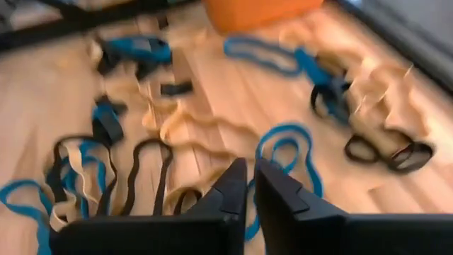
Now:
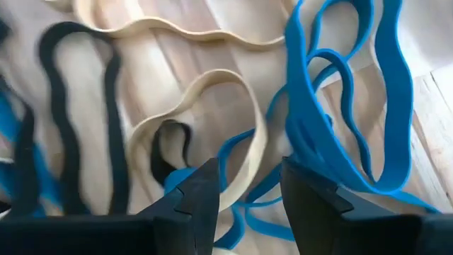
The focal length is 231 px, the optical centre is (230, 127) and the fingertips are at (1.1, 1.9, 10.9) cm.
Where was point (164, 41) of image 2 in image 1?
[197, 152]
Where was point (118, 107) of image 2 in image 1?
[165, 181]
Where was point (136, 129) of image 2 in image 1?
[171, 192]
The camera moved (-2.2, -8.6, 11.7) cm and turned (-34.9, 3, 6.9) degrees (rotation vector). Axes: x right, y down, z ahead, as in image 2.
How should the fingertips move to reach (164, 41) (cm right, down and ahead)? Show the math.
In image 1: (197, 152)
Lens distortion: small
Corrected for the turn = (197, 152) rotated by (34.9, -3, -6.9) degrees = (173, 6)
Disparity in y = 6 - 41 = -35 px
Pixels from centre = 6 - 127 = -121 px
Depth = (focal length * move down - pixels from centre * move ahead) / disparity = (231 * (-8.6) - (-121) * 11.7) / (-35) = (-1986.6 - (-1415.7)) / (-35) = -570.9 / (-35) = 16.3 cm
Right of the camera = (x - centre x) * depth / focal length = (164 - 230) * 16.3 / 231 = -4.7 cm
Down from the camera = (y - centre y) * depth / focal length = (41 - 127) * 16.3 / 231 = -6.1 cm
Offset = (right, down, depth) - fingertips = (-4.7, -6.1, 16.3) - (1.1, 1.9, 10.9) = (-5.8, -8.0, 5.4) cm
Between the fingers? no
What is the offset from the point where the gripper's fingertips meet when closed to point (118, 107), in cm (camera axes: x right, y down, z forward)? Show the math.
In image 1: (165, 181)
Lens distortion: small
Corrected for the turn = (165, 181) rotated by (34.9, -3, -6.9) degrees = (147, 44)
Disparity in y = 44 - 107 = -63 px
Pixels from centre = 44 - 127 = -83 px
Depth = (focal length * move down - pixels from centre * move ahead) / disparity = (231 * (-8.6) - (-83) * 11.7) / (-63) = (-1986.6 - (-971.1)) / (-63) = -1015.5 / (-63) = 16.1 cm
Right of the camera = (x - centre x) * depth / focal length = (118 - 230) * 16.1 / 231 = -7.8 cm
Down from the camera = (y - centre y) * depth / focal length = (107 - 127) * 16.1 / 231 = -1.4 cm
Offset = (right, down, depth) - fingertips = (-7.8, -1.4, 16.1) - (1.1, 1.9, 10.9) = (-8.9, -3.3, 5.2) cm
Between the fingers? no
